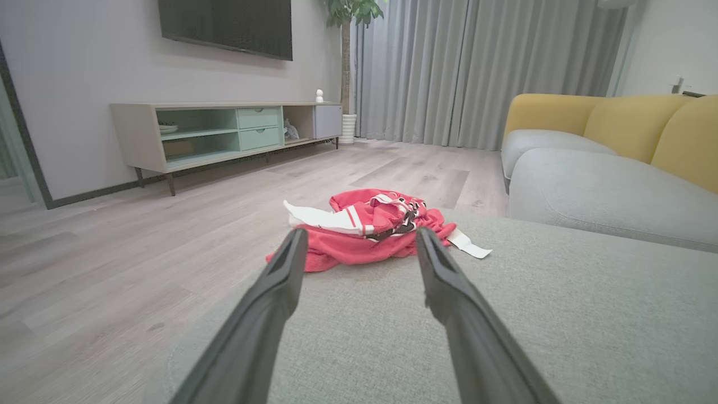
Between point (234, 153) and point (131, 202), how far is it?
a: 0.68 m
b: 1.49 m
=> a
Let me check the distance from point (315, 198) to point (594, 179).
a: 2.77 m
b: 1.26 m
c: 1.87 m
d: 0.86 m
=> b
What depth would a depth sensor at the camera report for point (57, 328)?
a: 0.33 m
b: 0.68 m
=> b
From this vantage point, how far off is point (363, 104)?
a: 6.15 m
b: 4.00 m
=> b
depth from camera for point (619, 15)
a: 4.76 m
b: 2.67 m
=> b
